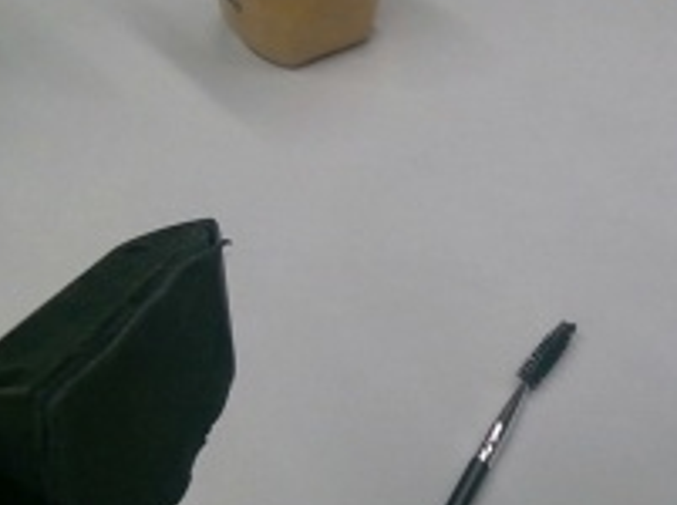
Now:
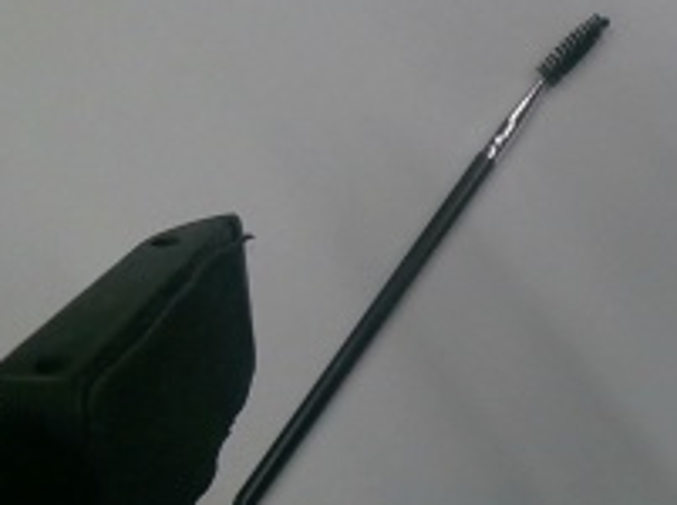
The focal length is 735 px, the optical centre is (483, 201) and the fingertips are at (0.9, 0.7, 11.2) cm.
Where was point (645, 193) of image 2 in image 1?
[645, 482]
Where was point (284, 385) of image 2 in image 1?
out of view
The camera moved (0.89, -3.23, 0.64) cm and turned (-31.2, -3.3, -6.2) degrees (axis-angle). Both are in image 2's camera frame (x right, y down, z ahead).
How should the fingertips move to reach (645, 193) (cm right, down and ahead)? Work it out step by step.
Match in image 1: (645, 482)
Lens distortion: small
With the camera's turn undone = (645, 482) rotated by (31.2, 3.3, 6.2) degrees = (672, 87)
Shift in y = 87 - 193 = -106 px
Pixels from centre = 87 - 201 = -114 px
Depth = (focal length · move down - pixels from centre · move ahead) / shift = (735 · (-3.23) - (-114) · 0.64) / (-106) = (-2374.05 - (-72.96)) / (-106) = -2301.09 / (-106) = 21.7 cm
Right of the camera = (x - centre x) · depth / focal length = (645 - 483) · 21.7 / 735 = 4.8 cm
Down from the camera = (y - centre y) · depth / focal length = (193 - 201) · 21.7 / 735 = -0.2 cm
From the fingertips = (right, down, depth) - fingertips = (4.8, -0.2, 21.7) - (0.9, 0.7, 11.2) = (3.9, -0.9, 10.5) cm
Is that point where the fingertips would close? no
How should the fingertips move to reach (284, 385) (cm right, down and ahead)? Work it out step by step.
Match in image 1: out of view, so can't triangulate
Depth ≈ 19.7 cm
Right of the camera = (x - centre x) · depth / focal length = (284 - 483) · 19.7 / 735 = -5.3 cm
Down from the camera = (y - centre y) · depth / focal length = (385 - 201) · 19.7 / 735 = 4.9 cm
From the fingertips = (right, down, depth) - fingertips = (-5.3, 4.9, 19.7) - (0.9, 0.7, 11.2) = (-6.2, 4.2, 8.5) cm
Is that point where the fingertips would close? no
